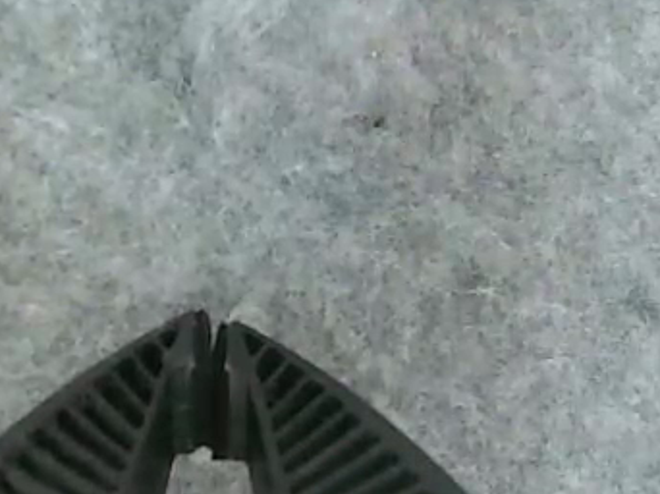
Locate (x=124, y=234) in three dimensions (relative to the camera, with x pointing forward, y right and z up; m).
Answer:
(0.139, -0.033, 0.002)

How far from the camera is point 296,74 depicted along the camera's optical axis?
0.491 feet

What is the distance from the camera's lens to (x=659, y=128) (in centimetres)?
17.3

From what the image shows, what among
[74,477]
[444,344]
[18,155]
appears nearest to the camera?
[74,477]

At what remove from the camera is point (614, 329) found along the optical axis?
167 millimetres

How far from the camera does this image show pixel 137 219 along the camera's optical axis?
0.457ft

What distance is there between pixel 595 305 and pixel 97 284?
91mm

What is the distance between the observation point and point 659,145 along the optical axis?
17.3cm

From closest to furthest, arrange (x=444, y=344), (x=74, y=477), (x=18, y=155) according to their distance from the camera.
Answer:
(x=74, y=477) < (x=18, y=155) < (x=444, y=344)

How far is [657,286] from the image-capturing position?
0.171 metres

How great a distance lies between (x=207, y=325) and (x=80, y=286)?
0.83 inches

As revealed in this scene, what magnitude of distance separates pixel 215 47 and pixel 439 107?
4.2cm

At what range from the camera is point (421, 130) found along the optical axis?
0.157 metres

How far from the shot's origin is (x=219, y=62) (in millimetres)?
145

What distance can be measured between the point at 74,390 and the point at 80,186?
4.1cm

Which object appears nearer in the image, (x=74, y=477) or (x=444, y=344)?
(x=74, y=477)

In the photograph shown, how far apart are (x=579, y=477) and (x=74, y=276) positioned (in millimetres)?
97

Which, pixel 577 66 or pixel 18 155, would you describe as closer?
pixel 18 155

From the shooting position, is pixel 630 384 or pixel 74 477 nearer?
pixel 74 477

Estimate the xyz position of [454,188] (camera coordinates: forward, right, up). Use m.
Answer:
(0.158, 0.022, 0.011)

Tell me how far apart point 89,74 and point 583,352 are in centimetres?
10.1

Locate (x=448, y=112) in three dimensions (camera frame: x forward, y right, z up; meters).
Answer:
(0.159, 0.022, 0.024)

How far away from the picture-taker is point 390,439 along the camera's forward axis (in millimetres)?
103
